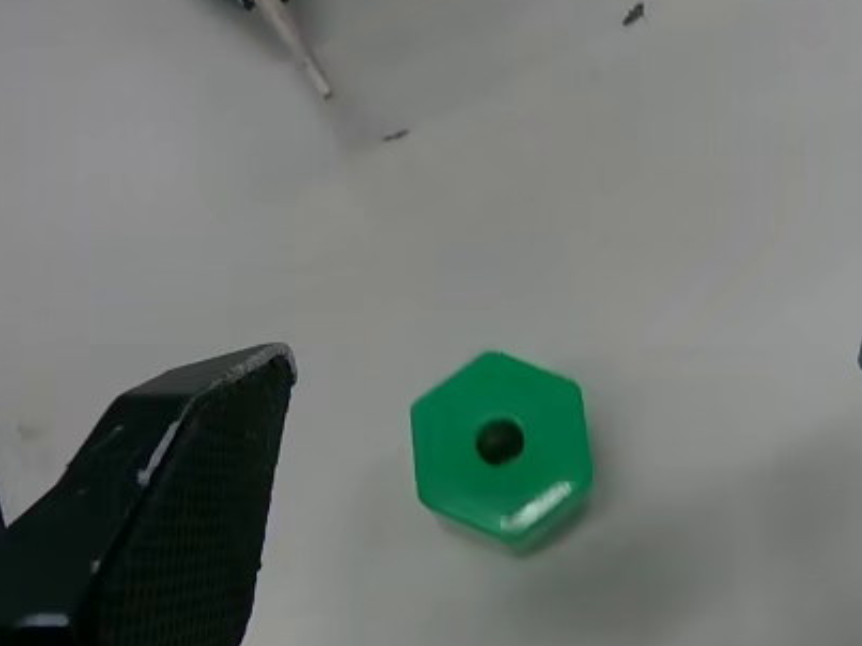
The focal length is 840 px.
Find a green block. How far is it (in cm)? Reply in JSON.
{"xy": [503, 448], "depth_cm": 14.8}
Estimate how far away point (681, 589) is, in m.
0.142
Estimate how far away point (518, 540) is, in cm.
13.9
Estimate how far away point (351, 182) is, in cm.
19.6
